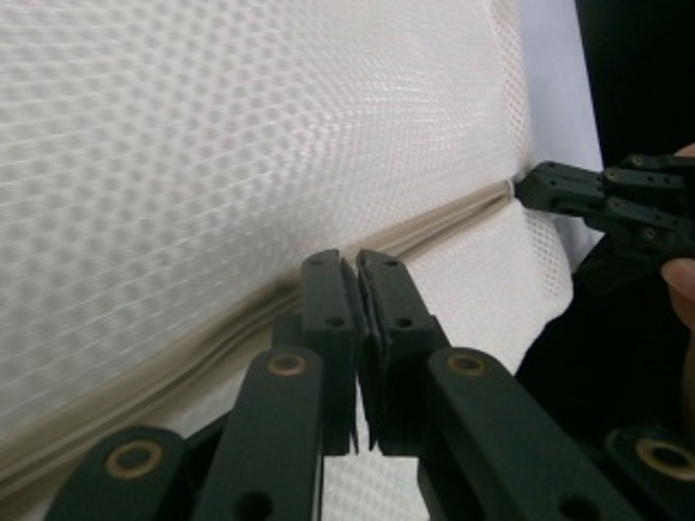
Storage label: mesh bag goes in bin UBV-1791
Question: Quick one: point [561, 64] or the zipper at pixel [170, 367], which is farther out from the camera?
Answer: point [561, 64]

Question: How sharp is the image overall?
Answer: The image is somewhat soft and grainy rather than crisp.

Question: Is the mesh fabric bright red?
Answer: No, it's white.

Question: quick q: point [476, 120] farther from cam than point [44, 261]? Reply YES or NO.
Answer: YES

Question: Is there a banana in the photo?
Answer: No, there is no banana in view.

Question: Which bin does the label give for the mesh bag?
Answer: Bin UBV-1791

